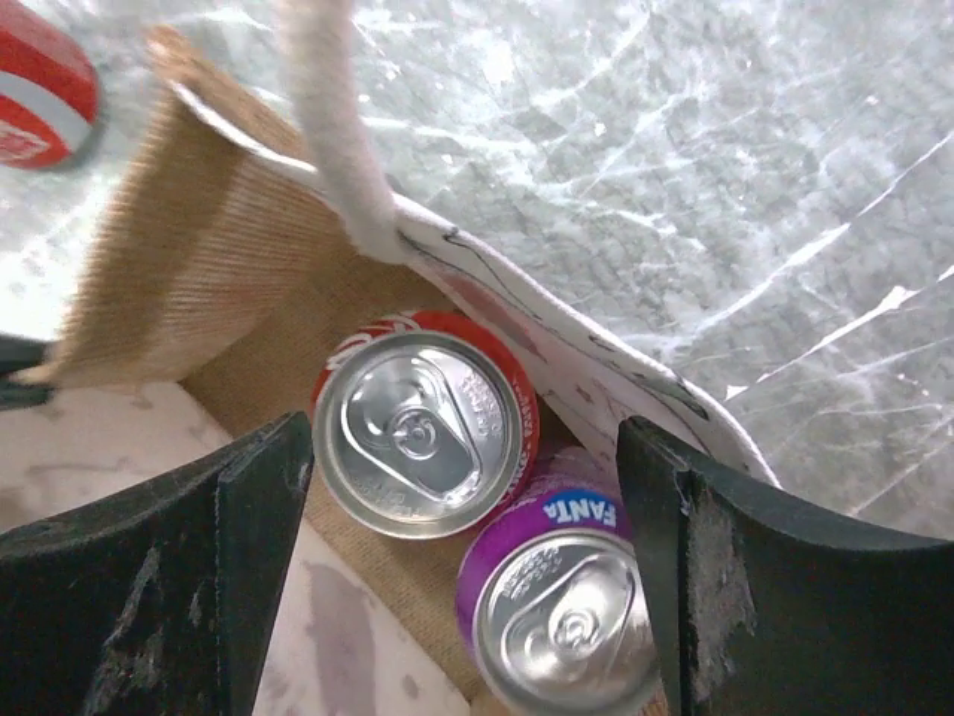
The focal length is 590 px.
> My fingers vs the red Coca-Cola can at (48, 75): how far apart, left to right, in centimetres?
17.1 cm to the left
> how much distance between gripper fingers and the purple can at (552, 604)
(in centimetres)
5.3 cm
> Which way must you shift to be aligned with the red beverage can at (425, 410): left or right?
left
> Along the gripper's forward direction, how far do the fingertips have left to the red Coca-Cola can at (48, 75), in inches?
5.8 in
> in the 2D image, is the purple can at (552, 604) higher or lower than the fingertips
lower
